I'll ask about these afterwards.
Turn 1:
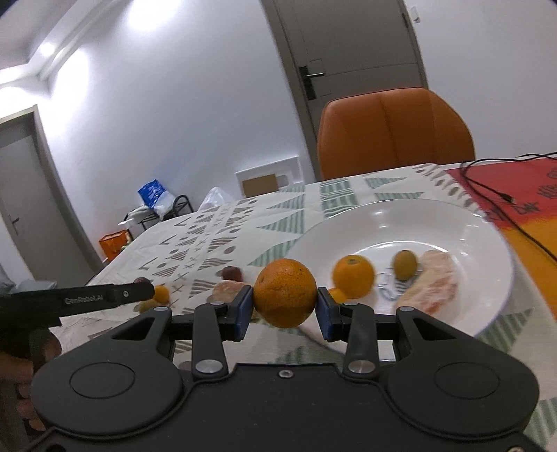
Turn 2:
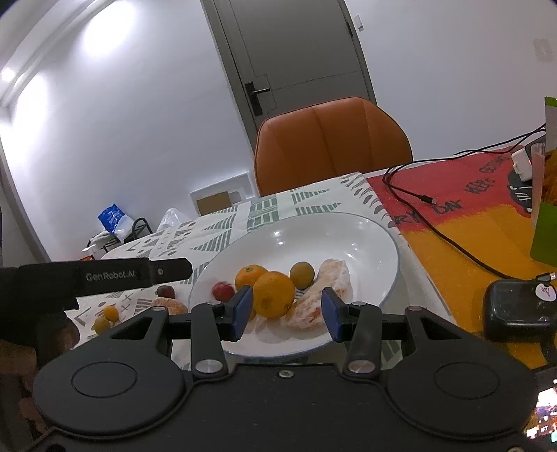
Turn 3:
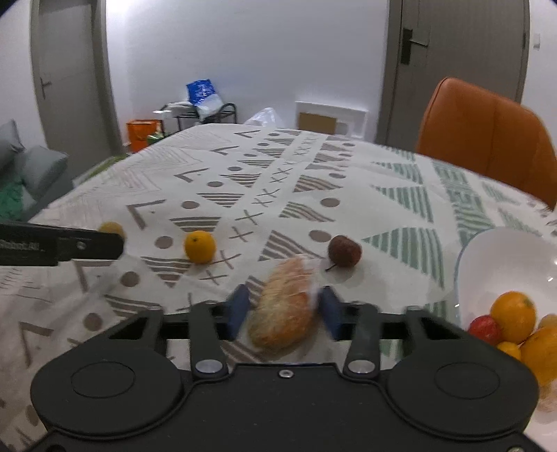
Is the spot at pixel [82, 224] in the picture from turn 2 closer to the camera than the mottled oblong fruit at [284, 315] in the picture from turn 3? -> No
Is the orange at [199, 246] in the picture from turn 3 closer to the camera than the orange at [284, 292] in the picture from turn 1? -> No
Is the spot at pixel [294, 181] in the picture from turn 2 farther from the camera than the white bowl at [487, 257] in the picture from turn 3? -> Yes
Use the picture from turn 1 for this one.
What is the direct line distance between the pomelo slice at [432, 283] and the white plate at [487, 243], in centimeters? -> 7.1
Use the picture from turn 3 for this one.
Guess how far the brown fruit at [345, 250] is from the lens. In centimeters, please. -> 18.4
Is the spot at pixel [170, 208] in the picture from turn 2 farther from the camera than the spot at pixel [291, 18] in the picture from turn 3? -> Yes
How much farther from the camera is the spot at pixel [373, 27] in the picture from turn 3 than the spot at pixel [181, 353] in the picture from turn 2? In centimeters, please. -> 88.0
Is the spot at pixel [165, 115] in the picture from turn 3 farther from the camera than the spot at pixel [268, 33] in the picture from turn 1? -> Yes
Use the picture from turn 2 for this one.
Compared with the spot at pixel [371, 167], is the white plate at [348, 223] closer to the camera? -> Yes
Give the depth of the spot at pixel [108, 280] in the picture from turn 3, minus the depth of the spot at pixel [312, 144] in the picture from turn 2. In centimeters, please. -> -59.5
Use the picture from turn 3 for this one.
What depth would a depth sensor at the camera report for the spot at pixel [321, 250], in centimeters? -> 20.3
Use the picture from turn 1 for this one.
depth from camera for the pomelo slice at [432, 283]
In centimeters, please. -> 18.0
